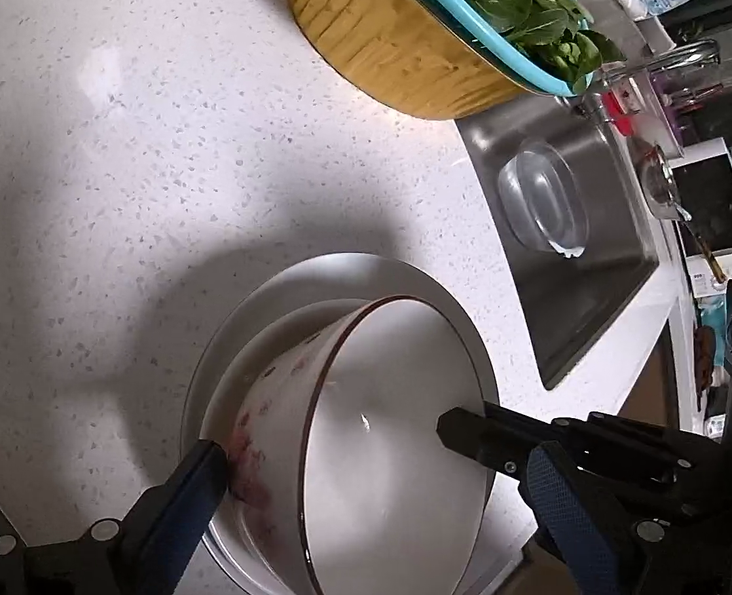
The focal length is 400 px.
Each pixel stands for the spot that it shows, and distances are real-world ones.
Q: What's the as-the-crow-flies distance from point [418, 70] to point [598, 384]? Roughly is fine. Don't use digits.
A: Fifteen inches.
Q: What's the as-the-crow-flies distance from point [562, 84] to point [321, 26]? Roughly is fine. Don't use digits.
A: Six inches.
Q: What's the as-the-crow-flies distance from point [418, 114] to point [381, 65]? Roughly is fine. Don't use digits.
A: Two inches.
